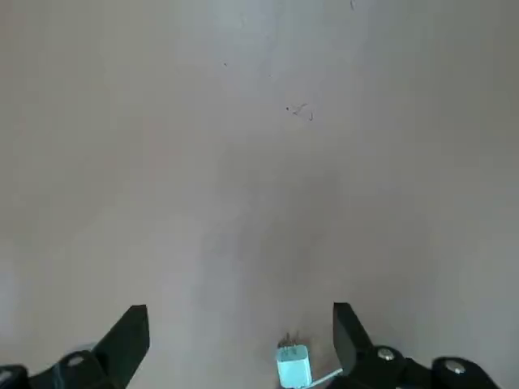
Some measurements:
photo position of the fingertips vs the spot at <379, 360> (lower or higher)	higher
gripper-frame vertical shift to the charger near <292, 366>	down: 19.3 cm
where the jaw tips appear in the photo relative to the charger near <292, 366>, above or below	above
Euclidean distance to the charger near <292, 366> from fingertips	30.1 cm
